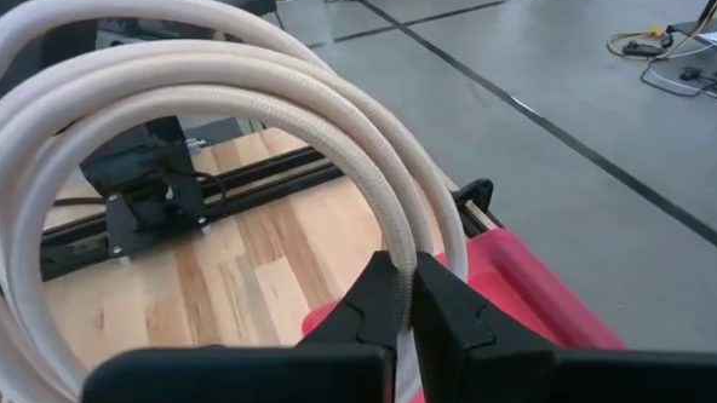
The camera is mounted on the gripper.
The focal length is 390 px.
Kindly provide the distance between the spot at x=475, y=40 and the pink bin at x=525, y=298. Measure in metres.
3.06
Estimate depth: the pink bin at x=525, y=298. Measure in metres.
0.45
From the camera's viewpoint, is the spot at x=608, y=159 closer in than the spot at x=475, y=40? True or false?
true
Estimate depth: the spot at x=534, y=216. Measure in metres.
1.78
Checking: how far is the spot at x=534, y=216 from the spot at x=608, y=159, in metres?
0.64
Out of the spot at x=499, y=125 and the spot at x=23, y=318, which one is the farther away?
spot at x=499, y=125
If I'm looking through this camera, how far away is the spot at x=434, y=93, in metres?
2.54
